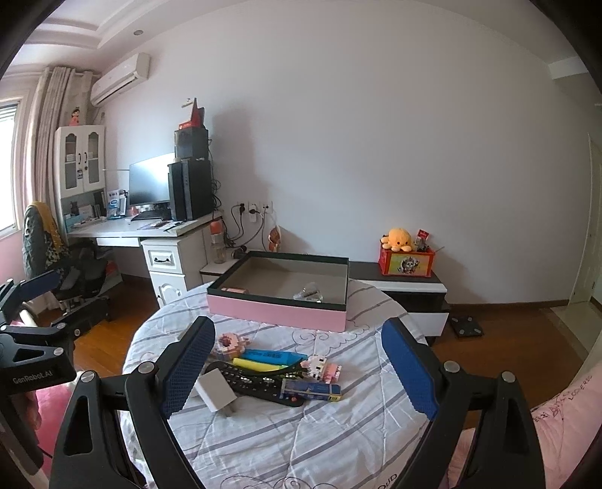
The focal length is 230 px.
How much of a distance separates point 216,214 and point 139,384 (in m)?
1.56

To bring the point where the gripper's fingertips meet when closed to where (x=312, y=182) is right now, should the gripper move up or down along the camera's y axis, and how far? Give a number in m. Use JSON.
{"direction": "up", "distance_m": 0.507}

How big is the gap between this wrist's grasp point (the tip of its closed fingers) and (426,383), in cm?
8.0

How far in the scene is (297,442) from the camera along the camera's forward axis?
20.3 centimetres

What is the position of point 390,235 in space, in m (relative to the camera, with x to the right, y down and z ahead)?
(0.555, -0.129, 1.279)

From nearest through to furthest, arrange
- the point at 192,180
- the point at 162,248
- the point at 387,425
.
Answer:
1. the point at 387,425
2. the point at 162,248
3. the point at 192,180

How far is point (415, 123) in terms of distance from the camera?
115.0 centimetres

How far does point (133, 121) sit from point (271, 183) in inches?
59.25

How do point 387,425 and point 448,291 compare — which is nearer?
point 387,425

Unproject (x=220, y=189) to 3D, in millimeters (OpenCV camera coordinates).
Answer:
(-525, -476, 1512)

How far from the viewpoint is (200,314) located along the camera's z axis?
449 mm

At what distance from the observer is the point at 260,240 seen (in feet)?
5.18

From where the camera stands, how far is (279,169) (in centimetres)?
140.5

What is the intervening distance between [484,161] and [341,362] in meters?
1.69

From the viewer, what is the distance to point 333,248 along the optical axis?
152.1 cm

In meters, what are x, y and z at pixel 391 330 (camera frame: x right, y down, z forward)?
(0.045, 0.034, 0.098)

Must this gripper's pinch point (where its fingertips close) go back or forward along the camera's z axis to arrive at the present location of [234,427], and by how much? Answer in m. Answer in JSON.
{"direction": "forward", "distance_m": 0.089}

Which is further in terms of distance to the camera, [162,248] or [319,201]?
[319,201]

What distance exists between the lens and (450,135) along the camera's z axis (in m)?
1.12

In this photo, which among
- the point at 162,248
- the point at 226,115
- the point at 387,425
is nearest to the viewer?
the point at 387,425

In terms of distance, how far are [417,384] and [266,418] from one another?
24.0cm

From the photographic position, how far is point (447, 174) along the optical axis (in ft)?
3.98

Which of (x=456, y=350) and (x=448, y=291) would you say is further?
(x=448, y=291)

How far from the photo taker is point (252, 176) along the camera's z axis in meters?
1.45

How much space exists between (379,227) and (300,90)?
1.04 metres

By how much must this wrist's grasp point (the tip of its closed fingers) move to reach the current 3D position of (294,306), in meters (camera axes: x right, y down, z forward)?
(-0.003, 0.049, 0.277)

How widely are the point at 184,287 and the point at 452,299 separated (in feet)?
6.14
